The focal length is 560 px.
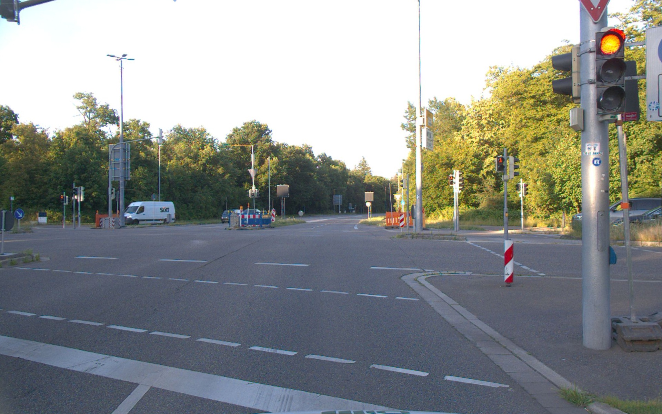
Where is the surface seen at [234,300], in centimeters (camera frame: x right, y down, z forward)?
(-161, 145, 880)

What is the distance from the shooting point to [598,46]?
582cm

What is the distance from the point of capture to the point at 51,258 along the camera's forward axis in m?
16.4

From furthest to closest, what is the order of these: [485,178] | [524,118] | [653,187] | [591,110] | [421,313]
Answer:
[485,178]
[524,118]
[653,187]
[421,313]
[591,110]

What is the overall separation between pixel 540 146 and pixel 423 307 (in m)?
45.3

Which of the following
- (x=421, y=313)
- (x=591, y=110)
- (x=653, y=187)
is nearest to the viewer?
(x=591, y=110)

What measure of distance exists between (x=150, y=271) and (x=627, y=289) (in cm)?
977

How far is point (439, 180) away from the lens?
59578 millimetres

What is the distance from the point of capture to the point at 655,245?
17648 mm

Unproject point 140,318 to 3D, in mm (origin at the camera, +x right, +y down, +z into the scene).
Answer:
(-2649, 1480, 7522)

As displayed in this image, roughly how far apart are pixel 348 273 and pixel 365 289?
90.2 inches

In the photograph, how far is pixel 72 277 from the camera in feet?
39.0

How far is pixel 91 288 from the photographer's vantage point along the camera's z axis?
33.6 feet

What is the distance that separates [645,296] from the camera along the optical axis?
8.75 meters

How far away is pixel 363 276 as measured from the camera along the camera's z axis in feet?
38.6

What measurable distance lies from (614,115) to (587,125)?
0.32 m

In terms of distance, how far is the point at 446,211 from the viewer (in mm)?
55808

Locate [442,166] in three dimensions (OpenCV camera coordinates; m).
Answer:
(11.65, -3.93, 60.98)

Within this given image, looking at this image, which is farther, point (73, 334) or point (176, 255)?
point (176, 255)

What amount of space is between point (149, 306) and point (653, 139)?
39.8 meters

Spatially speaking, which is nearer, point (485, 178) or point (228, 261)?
point (228, 261)

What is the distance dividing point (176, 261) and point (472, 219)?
128 feet

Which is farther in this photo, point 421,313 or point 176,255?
point 176,255
